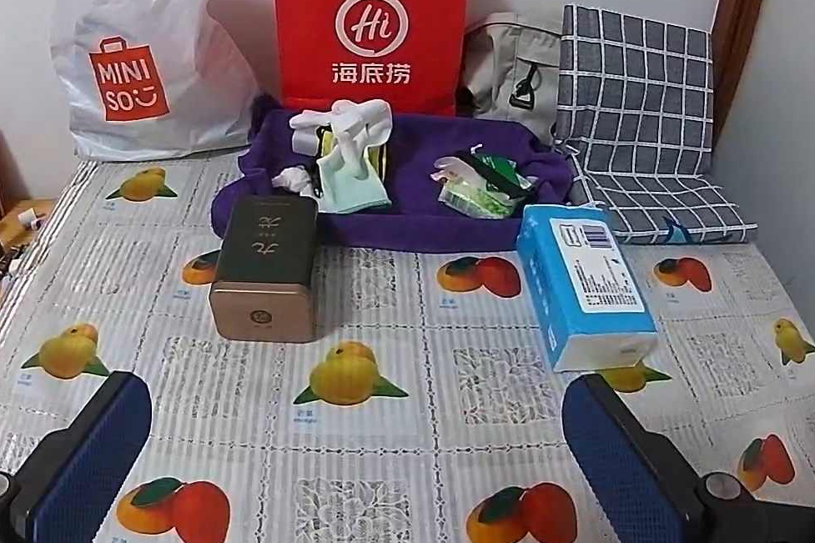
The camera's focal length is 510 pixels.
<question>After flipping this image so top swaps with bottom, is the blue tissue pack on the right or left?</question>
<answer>right</answer>
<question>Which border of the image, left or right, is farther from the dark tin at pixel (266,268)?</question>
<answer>right</answer>
